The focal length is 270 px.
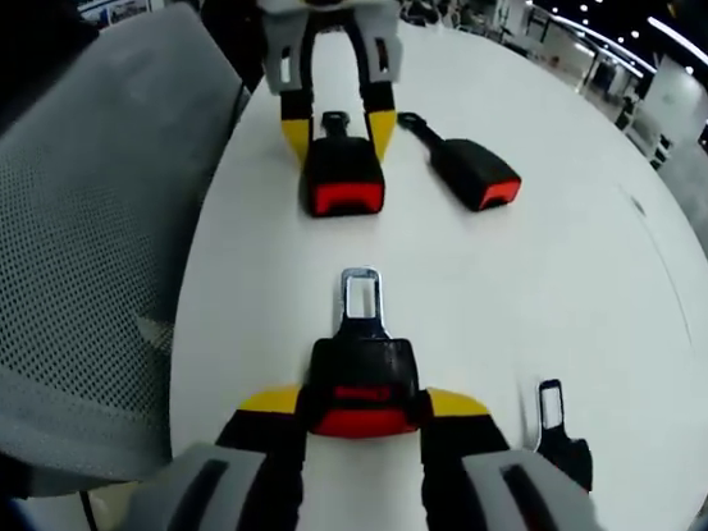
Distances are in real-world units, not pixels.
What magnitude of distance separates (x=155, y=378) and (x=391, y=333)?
15.2 centimetres

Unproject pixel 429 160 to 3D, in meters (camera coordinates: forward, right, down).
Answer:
(0.233, 0.070, -0.098)

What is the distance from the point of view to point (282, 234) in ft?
0.585

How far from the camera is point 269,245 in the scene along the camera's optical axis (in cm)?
17.3

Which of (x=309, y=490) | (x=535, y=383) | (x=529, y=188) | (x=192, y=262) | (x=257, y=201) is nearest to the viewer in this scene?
(x=309, y=490)

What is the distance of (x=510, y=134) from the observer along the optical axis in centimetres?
29.0

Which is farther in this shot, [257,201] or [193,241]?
[257,201]

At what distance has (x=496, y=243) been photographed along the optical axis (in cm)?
18.4

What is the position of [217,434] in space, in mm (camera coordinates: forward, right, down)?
(109, -72, 88)

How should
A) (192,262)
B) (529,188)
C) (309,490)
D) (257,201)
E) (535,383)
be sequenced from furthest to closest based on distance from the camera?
(529,188), (257,201), (192,262), (535,383), (309,490)

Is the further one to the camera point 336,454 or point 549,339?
point 549,339

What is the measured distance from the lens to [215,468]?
48mm

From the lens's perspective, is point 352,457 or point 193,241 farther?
point 193,241

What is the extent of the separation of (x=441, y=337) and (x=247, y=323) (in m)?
0.111

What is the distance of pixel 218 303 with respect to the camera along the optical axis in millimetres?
149

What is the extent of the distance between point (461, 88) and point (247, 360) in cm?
49.0

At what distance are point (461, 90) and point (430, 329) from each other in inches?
16.59

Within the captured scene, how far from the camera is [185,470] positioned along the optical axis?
4.3 centimetres

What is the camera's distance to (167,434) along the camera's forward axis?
4.41 inches

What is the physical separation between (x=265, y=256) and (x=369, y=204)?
0.077 meters

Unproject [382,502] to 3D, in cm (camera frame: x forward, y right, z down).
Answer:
(9.5, 1.5, 11.7)

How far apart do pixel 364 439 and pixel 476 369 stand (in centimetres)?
7.3

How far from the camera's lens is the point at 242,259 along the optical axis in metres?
0.167
